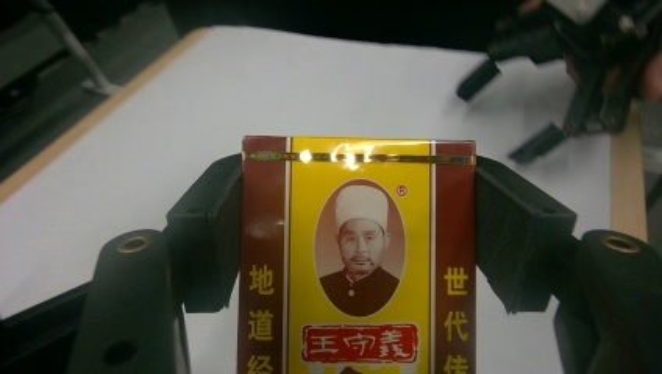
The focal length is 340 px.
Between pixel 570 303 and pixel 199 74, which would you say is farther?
pixel 199 74

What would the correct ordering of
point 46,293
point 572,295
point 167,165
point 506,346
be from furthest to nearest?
point 167,165, point 46,293, point 506,346, point 572,295

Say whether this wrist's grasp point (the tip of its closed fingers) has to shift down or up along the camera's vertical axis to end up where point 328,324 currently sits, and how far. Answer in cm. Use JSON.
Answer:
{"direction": "down", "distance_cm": 3.0}

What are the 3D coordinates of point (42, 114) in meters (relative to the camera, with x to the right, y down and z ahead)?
(-1.382, -0.350, 1.610)

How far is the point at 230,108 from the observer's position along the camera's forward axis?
15.29 inches

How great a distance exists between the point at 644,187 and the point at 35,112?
2197 millimetres

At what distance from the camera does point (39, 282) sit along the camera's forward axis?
27.2 centimetres

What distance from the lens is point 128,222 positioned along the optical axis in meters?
0.30

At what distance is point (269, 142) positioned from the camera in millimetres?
83

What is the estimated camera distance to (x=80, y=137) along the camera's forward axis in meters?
0.39

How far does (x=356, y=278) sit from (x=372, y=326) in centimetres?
1.2

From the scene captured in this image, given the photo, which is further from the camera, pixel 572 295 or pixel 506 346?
pixel 506 346

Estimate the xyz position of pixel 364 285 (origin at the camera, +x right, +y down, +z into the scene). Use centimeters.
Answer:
(0.8, 2.3, 8.0)

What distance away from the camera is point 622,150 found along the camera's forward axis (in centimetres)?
28.6

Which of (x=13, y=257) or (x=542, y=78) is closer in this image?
(x=13, y=257)

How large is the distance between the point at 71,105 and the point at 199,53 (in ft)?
5.26

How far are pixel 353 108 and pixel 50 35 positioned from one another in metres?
1.79

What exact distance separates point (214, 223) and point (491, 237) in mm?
60

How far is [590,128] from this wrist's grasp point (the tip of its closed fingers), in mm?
228

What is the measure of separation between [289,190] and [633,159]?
328 mm

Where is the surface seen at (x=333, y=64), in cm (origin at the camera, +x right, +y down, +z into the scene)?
(0.3, -15.2, 41.8)

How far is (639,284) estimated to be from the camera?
0.05 m

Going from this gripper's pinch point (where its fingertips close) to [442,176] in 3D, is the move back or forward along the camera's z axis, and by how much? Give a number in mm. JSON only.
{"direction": "back", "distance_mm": 29}

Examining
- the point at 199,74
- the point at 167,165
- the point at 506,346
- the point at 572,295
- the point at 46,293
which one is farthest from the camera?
the point at 199,74

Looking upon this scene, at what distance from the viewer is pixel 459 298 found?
8.1 cm

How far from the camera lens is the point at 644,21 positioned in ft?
0.72

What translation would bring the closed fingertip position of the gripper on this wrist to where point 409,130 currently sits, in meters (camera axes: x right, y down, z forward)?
(0.067, -0.058, 0.221)
